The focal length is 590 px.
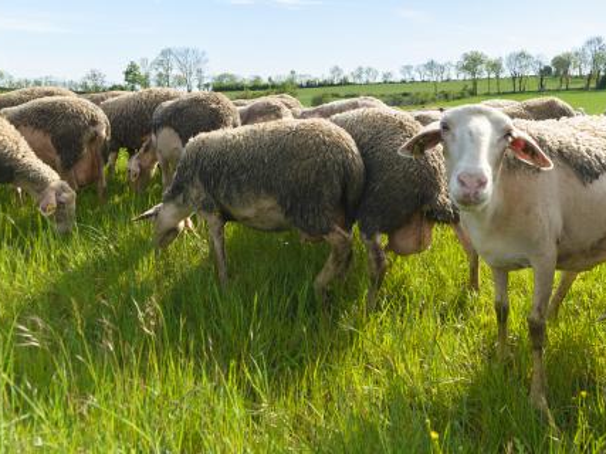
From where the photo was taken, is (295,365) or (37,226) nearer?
(295,365)

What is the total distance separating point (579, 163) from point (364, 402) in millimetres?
1929

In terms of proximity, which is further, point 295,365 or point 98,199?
point 98,199

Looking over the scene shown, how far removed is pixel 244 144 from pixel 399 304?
174cm

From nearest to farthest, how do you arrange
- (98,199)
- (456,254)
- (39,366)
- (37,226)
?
(39,366) < (456,254) < (37,226) < (98,199)

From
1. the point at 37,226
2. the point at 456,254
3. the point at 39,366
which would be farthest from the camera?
the point at 37,226

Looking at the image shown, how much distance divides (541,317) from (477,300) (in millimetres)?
1236

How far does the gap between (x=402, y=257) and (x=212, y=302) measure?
2033 millimetres

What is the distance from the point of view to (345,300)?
466 centimetres

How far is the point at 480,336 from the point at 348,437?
1.65 m

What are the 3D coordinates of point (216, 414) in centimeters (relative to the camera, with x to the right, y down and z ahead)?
(-36, 79, 252)

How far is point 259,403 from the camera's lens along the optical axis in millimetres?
3025

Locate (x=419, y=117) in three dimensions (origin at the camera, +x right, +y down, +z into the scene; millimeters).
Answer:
(1495, -1412, 7522)

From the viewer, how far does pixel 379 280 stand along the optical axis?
174 inches

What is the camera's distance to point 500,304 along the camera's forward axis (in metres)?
3.51

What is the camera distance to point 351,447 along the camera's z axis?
2.35 metres

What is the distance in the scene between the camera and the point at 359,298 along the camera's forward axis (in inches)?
184

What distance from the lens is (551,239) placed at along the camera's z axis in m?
3.21

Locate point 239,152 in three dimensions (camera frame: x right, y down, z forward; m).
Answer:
(-0.50, -0.58, 4.70)

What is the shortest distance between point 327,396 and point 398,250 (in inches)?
67.3

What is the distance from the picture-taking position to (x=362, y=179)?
4.49 meters

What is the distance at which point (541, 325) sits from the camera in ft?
10.4

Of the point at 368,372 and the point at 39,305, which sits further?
the point at 39,305
